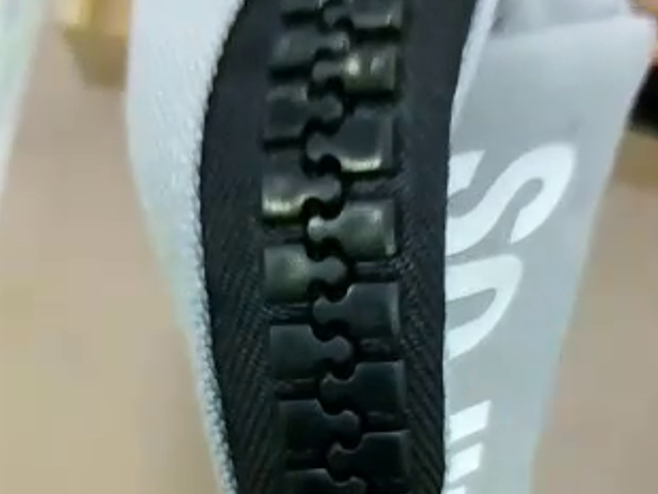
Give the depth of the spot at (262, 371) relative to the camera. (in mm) 75mm
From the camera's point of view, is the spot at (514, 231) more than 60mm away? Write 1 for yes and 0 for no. 1
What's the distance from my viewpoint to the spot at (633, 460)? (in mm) 509mm
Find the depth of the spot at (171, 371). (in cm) 49.7cm
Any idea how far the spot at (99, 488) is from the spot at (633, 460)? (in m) 0.371m
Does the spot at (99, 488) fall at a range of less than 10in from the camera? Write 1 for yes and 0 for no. 0
